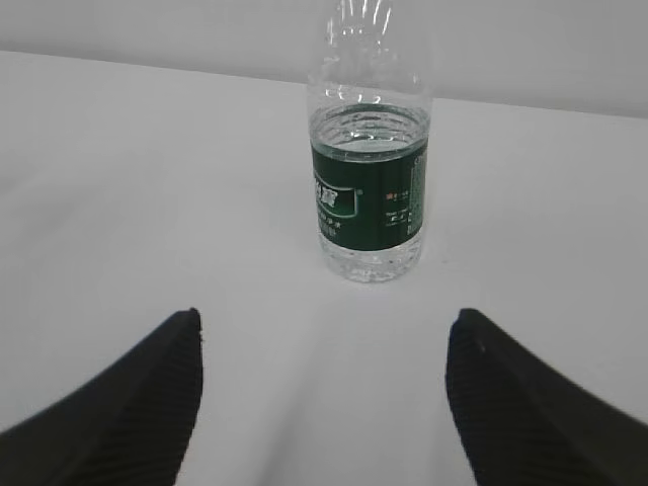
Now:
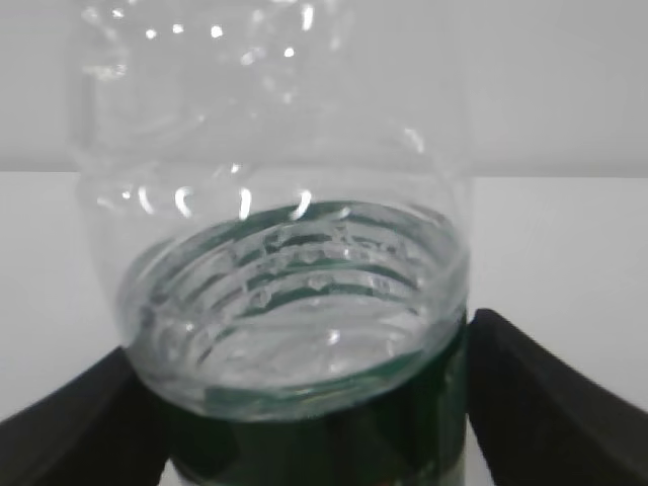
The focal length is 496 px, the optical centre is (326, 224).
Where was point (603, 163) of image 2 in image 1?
[571, 101]
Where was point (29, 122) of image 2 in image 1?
[170, 30]
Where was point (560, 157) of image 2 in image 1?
[542, 94]
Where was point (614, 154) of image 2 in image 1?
[579, 95]
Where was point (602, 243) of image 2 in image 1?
[543, 151]
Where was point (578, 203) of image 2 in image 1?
[541, 126]
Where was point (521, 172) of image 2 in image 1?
[514, 102]
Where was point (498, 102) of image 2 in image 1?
[503, 50]
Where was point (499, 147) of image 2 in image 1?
[500, 82]
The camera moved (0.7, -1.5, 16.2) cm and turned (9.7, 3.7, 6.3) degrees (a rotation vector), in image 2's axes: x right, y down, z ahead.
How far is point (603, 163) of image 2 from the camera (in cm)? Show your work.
Match in image 1: (571, 101)
Lens distortion: small
Corrected for the turn = (571, 101) rotated by (-9.7, -3.7, -6.3) degrees = (516, 167)
Parallax in x = 516 - 603 = -87 px
Pixels from centre = 516 - 326 = 190 px
Depth = (focal length * move right - pixels from centre * move ahead) / parallax = (496 * 0.7 - 190 * 16.2) / (-87) = (347.2 - 3078) / (-87) = -2730.8 / (-87) = 31.4 cm
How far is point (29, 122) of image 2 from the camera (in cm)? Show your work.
Match in image 1: (170, 30)
Lens distortion: small
Corrected for the turn = (170, 30) rotated by (-9.7, -3.7, -6.3) degrees = (127, 137)
Parallax in x = 127 - 29 = 98 px
Pixels from centre = 127 - 326 = -199 px
Depth = (focal length * move right - pixels from centre * move ahead) / parallax = (496 * 0.7 - (-199) * 16.2) / 98 = (347.2 - (-3223.8)) / 98 = 3571 / 98 = 36.4 cm
